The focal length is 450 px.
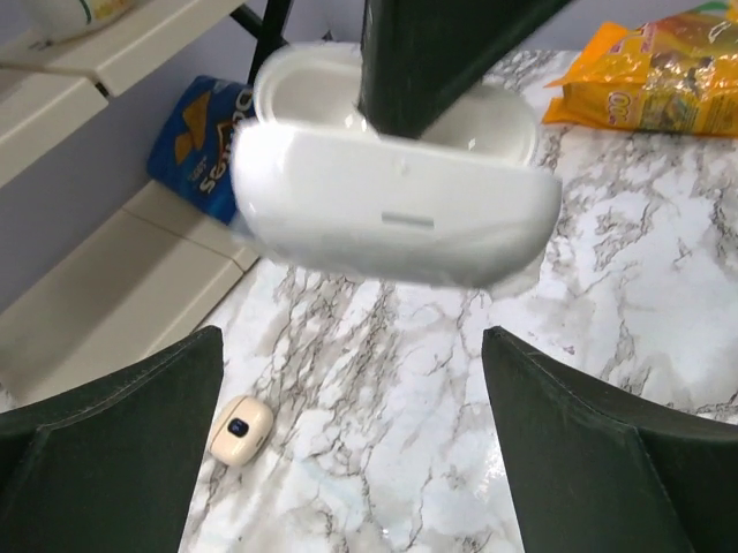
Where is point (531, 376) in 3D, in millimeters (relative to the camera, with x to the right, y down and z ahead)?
(37, 22, 106)

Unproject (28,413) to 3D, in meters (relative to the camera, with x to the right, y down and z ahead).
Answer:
(-0.062, 0.024, 0.080)

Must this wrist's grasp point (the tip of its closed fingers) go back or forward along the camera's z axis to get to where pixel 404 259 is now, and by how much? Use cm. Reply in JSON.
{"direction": "back", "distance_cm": 6.4}

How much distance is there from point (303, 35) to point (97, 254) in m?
0.528

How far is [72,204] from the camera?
56.4 cm

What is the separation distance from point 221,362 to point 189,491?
0.134 feet

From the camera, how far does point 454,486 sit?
1.015 feet

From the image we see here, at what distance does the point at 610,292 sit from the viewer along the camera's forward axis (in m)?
0.365

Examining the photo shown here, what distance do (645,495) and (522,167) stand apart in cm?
5.6

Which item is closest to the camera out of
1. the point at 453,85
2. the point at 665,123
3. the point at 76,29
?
the point at 453,85

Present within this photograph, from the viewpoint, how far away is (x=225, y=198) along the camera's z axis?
1.662 feet

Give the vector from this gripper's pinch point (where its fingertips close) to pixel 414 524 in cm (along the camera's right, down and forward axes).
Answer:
(3.5, 14.5, 15.2)

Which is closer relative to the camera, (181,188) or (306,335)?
(306,335)

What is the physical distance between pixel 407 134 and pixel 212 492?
1.139 feet

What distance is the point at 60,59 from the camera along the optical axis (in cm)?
37.4

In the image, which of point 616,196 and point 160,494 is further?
point 616,196

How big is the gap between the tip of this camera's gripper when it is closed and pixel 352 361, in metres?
0.248

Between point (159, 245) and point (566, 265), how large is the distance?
0.440m

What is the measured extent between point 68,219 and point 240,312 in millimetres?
290

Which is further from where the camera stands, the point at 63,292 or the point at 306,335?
the point at 63,292

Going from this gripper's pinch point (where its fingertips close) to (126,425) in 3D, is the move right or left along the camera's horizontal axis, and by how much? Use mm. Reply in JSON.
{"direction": "left", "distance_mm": 43}

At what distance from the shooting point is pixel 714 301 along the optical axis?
0.337 meters

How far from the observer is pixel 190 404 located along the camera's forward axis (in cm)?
12.2

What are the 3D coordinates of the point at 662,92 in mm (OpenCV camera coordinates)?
(270, -176, 416)

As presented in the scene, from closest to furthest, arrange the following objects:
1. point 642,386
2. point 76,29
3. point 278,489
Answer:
point 642,386 < point 278,489 < point 76,29

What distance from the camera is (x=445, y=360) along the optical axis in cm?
36.8

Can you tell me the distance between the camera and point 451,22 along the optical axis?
9.1cm
